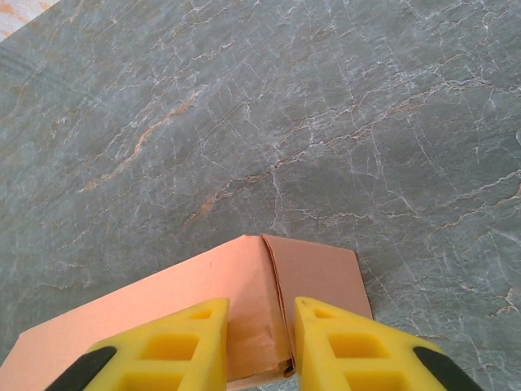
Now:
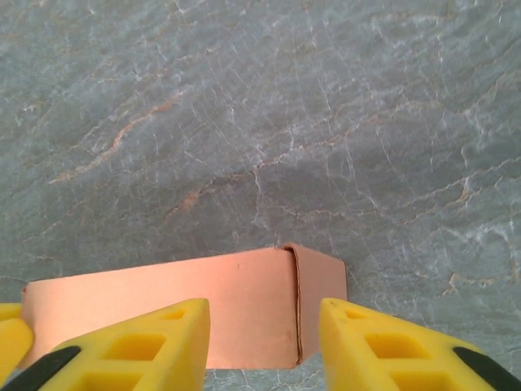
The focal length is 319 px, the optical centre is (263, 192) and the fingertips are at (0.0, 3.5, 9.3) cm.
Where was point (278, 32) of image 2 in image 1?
[293, 18]
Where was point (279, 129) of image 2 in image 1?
[297, 124]
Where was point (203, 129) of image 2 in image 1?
[219, 129]
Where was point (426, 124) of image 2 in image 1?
[469, 106]
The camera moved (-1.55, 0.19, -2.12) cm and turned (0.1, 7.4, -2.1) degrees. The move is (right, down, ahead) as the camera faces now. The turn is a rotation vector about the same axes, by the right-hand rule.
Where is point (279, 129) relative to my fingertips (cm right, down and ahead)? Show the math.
Match in image 1: (297, 124)
Lens distortion: small
Without the rotation = (297, 124) rotated by (-0.1, -7.4, 2.1) degrees = (258, 126)
Shift in x = 258 - 279 = -21 px
Pixels from centre = 258 - 263 = -5 px
Depth = (focal length * move right - pixels from centre * move ahead) / shift = (319 * (-1.55) - (-5) * (-2.12)) / (-21) = (-494.45 - 10.6) / (-21) = -505.05 / (-21) = 24.1 cm
Right of the camera = (x - centre x) * depth / focal length = (279 - 263) * 24.1 / 319 = 1.2 cm
Down from the camera = (y - centre y) * depth / focal length = (129 - 192) * 24.1 / 319 = -4.8 cm
Offset = (right, down, depth) - fingertips = (1.2, -4.8, 24.1) - (0.0, 3.5, 9.3) = (1.2, -8.3, 14.8) cm
Between the fingers? no
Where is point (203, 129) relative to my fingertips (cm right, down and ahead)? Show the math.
Match in image 1: (219, 129)
Lens distortion: small
Without the rotation = (219, 129) rotated by (-0.1, -7.4, 2.1) degrees = (178, 126)
Shift in x = 178 - 203 = -25 px
Pixels from centre = 178 - 263 = -85 px
Depth = (focal length * move right - pixels from centre * move ahead) / shift = (319 * (-1.55) - (-85) * (-2.12)) / (-25) = (-494.45 - 180.2) / (-25) = -674.65 / (-25) = 27.0 cm
Right of the camera = (x - centre x) * depth / focal length = (203 - 263) * 27.0 / 319 = -5.1 cm
Down from the camera = (y - centre y) * depth / focal length = (129 - 192) * 27.0 / 319 = -5.3 cm
Offset = (right, down, depth) - fingertips = (-5.1, -5.3, 27.0) - (0.0, 3.5, 9.3) = (-5.1, -8.8, 17.7) cm
Between the fingers? no
